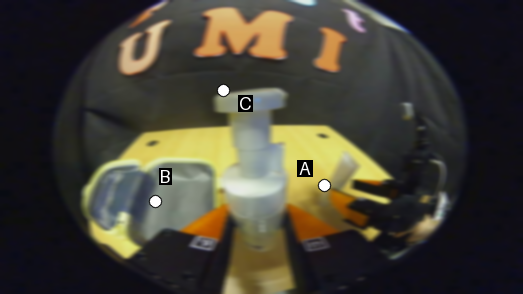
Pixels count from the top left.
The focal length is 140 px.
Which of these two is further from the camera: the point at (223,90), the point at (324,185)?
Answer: The point at (223,90).
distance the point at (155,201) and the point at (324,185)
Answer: 49 cm.
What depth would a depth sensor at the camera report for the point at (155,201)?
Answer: 26 cm.
